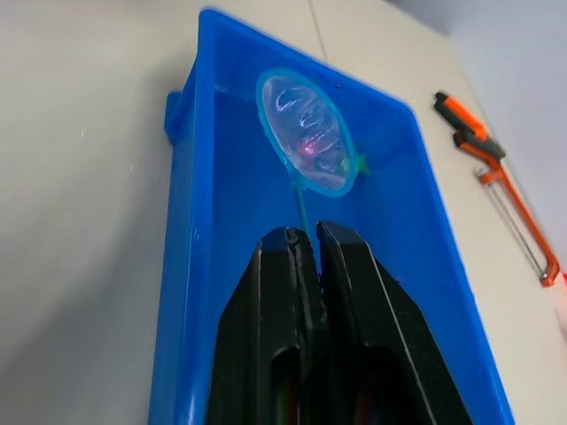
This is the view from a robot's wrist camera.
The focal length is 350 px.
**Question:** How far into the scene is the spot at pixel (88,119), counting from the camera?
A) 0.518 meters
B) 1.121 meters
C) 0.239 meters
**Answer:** C)

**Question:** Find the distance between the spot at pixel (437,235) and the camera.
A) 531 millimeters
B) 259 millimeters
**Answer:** B)

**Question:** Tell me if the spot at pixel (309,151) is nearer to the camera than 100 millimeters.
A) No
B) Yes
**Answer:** A)

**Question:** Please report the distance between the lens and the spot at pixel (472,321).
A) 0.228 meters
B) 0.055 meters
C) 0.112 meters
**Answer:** A)

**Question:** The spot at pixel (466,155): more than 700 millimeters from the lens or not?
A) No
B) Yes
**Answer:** A)

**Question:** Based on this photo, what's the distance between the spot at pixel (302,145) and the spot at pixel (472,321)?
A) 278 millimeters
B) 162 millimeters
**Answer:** B)

